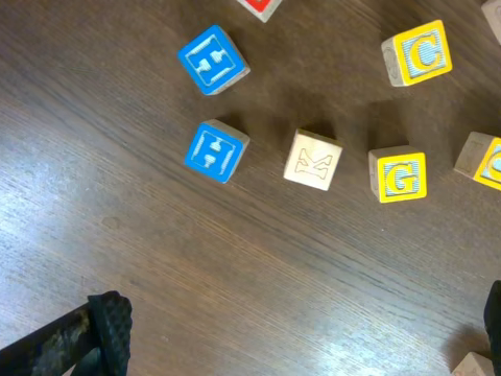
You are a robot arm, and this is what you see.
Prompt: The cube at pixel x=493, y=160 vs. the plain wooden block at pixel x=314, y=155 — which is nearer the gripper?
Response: plain wooden block

